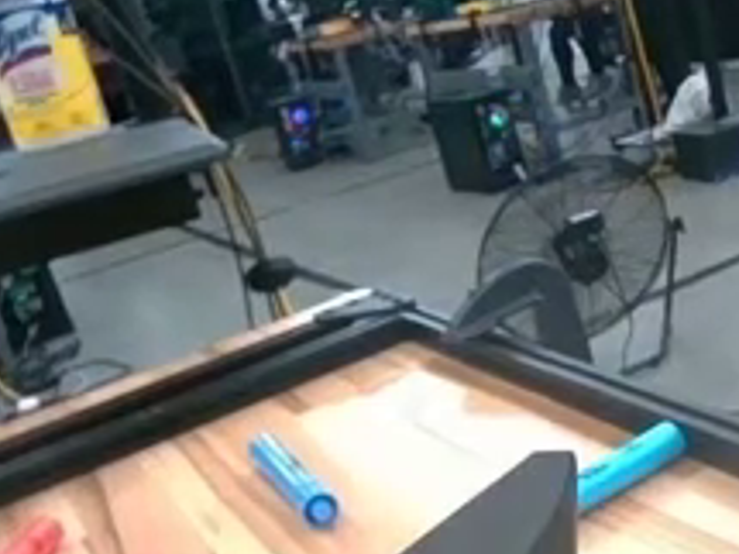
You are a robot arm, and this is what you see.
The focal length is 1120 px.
Depth comparison between the surface at 29,548 and the surface at 232,36: which is farther? Reply in plain English.
Answer:
Probably the surface at 232,36.
What's the z-distance of the surface at 482,73 from the camera (m)? Reply in plain English.
Answer:
About 5.62 m from the camera.
What's the range from the camera to the surface at 706,266 (m)? Reply in plain English.
Answer:
Maybe 3.50 m.
